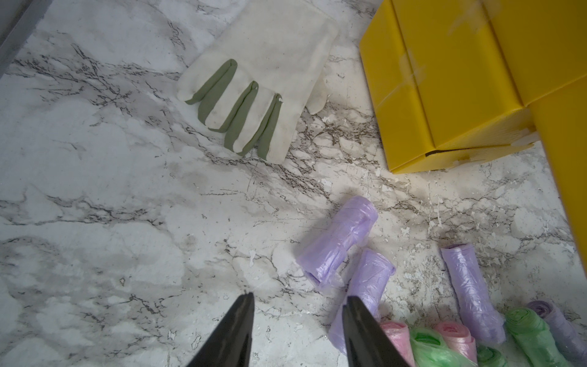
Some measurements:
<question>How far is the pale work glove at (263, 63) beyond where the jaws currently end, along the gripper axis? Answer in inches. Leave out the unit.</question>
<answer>9.8</answer>
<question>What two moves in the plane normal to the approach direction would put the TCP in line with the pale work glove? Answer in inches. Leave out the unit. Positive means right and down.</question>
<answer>-1.7, -4.0</answer>
